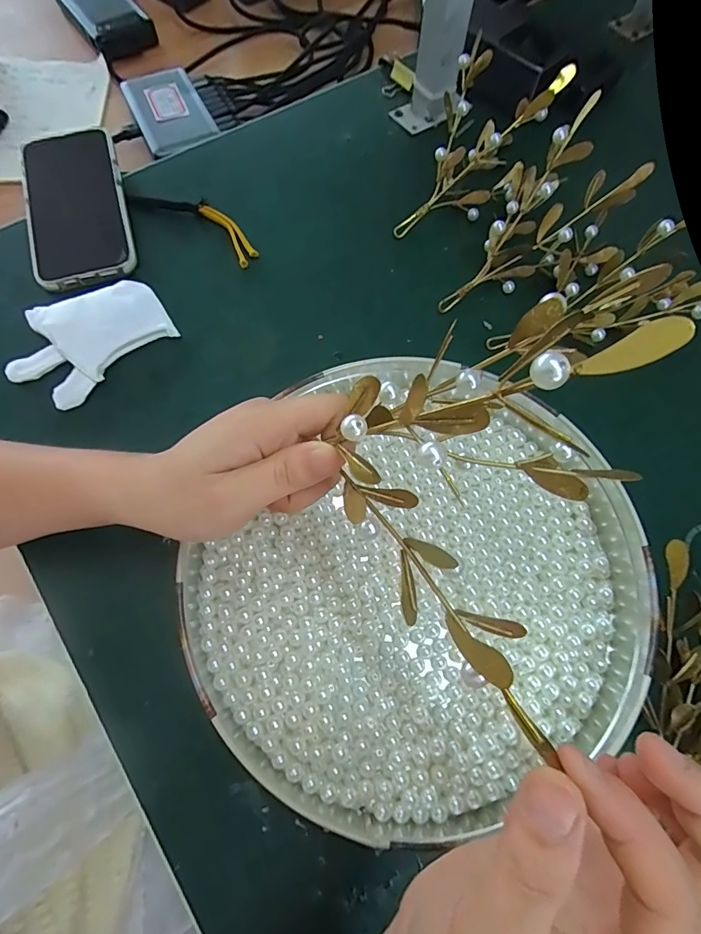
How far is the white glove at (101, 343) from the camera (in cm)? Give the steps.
Edges: (11, 382), (149, 286)
Physical size ≈ 13.3 cm
Apparent size = √((149 − 11)² + (382 − 286)²) = 168 px
Focal length ≈ 460 px
Depth = focal length × physical size / apparent size = 460 × 13.3 / 168 = 36.4 cm
